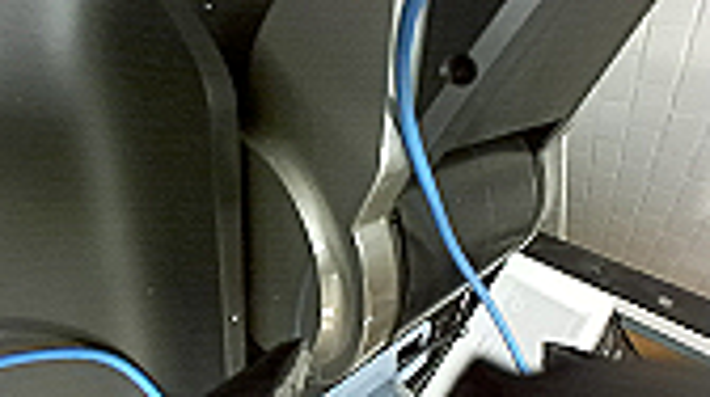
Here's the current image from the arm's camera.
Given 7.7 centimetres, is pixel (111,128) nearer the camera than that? nope
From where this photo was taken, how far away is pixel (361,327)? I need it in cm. 13.2 centimetres
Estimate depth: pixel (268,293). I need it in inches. 6.2 inches
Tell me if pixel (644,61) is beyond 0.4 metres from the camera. yep
